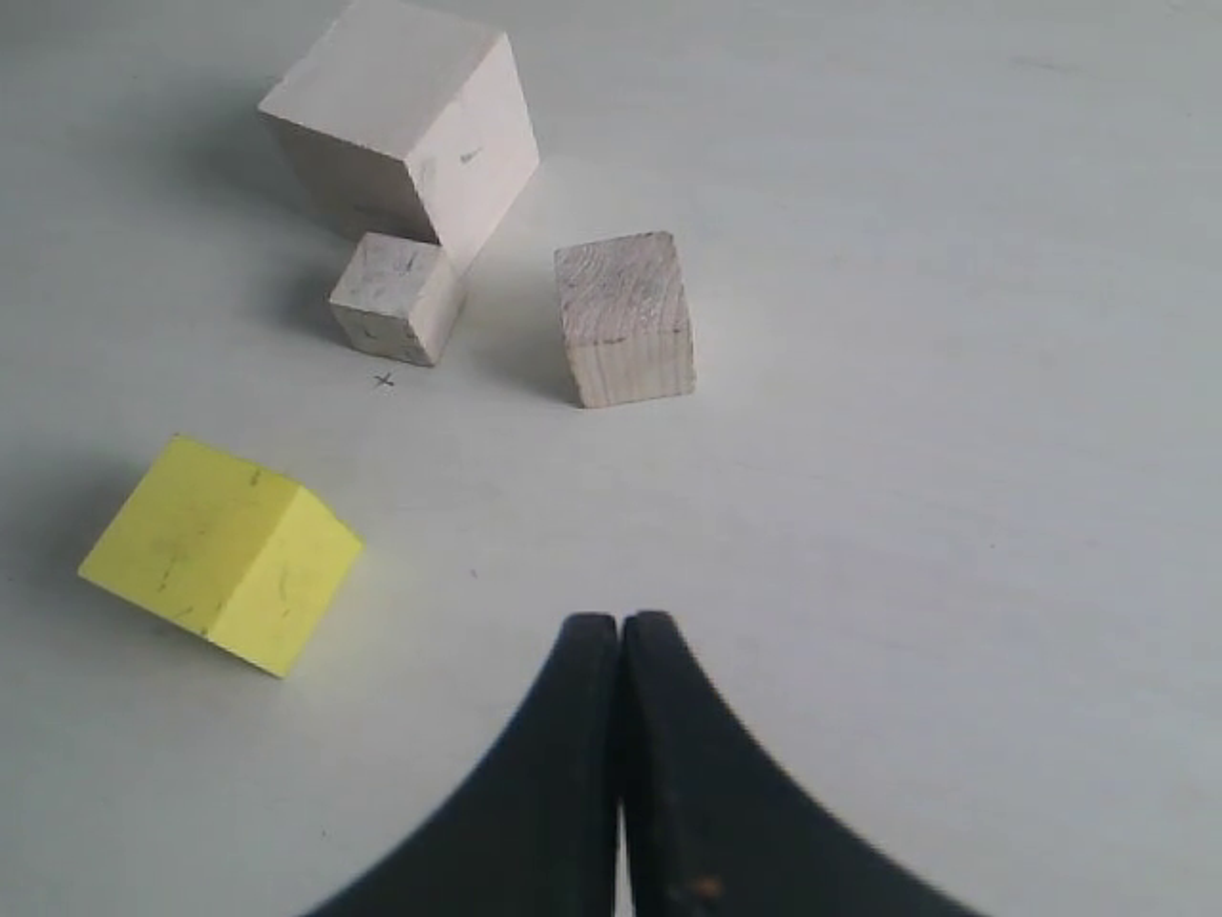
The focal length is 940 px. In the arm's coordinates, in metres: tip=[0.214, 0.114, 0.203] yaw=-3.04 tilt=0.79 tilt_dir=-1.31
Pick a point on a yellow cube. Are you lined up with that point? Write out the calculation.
Yellow cube: at (218, 543)
Spot straight below the gripper: (698, 791)
Offset right in the image: about -0.162 m
Offset up in the image: about 0.078 m
Image right, in the arm's axes = (cos(yaw), sin(yaw)) = (cos(-3.04), sin(-3.04)) = (-0.995, -0.101)
Image up, in the arm's axes = (-sin(yaw), cos(yaw)) = (0.101, -0.995)
Move = offset right * image right + offset up * image up = -0.162 * (-0.995, -0.101) + 0.078 * (0.101, -0.995) = (0.169, -0.061) m
Goal = tip + move = (0.214, 0.114) + (0.169, -0.061) = (0.383, 0.053) m
Distance to move = sqrt(0.169^2 + (-0.061)^2) = 0.180 m
Lined up (within 0.02 m)? 0.180 >= 0.02, so no
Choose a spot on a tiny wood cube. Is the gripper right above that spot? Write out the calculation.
Tiny wood cube: at (396, 300)
Spot straight below the gripper: (698, 791)
Offset right in the image: about -0.118 m
Offset up in the image: about 0.188 m
Image right, in the arm's axes = (cos(yaw), sin(yaw)) = (cos(-3.04), sin(-3.04)) = (-0.995, -0.101)
Image up, in the arm's axes = (-sin(yaw), cos(yaw)) = (0.101, -0.995)
Move = offset right * image right + offset up * image up = -0.118 * (-0.995, -0.101) + 0.188 * (0.101, -0.995) = (0.136, -0.175) m
Goal = tip + move = (0.214, 0.114) + (0.136, -0.175) = (0.350, -0.061) m
Distance to move = sqrt(0.136^2 + (-0.175)^2) = 0.222 m
Lined up (within 0.02 m)? 0.222 >= 0.02, so no
